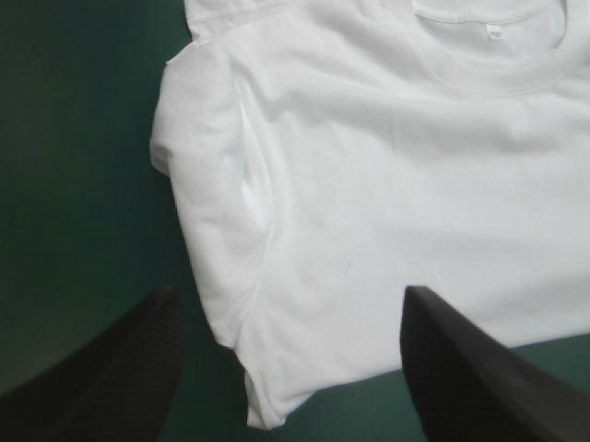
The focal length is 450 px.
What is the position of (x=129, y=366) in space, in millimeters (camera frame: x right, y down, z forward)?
(-30, 31, 84)

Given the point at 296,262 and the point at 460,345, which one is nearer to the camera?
the point at 460,345

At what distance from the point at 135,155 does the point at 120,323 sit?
0.880 feet

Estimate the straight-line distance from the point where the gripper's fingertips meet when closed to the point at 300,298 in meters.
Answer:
0.208

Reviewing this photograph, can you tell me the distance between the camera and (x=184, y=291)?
0.323 metres

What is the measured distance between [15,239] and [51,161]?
61 mm

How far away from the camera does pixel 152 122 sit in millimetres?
351

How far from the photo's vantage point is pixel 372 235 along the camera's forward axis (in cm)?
34.1

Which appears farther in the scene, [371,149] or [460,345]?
[371,149]

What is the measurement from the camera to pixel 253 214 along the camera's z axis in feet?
1.068

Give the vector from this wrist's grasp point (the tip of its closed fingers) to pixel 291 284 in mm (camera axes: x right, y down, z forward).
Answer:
(-1, 31, 206)

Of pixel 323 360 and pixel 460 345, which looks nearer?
pixel 460 345

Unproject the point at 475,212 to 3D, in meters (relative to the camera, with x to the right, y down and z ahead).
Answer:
(0.141, 0.011, 0.350)

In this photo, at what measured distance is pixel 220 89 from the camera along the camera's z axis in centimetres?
33.3

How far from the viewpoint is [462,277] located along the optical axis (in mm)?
337

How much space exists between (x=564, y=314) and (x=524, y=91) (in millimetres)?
178

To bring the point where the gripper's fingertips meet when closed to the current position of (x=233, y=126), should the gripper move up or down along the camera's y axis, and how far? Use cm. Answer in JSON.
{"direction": "up", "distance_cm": 8.4}

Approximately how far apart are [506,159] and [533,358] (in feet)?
0.490

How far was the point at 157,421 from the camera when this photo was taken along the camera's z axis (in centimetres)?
10.1

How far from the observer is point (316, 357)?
0.314 metres

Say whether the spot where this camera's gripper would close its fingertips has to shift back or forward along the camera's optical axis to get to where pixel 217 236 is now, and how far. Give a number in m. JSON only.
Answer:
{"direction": "forward", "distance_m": 0.189}

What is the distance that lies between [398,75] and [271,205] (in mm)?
151

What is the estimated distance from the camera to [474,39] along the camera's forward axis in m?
0.383

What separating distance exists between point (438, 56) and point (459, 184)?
109 mm

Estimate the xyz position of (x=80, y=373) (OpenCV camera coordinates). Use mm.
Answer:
(-35, 29, 77)
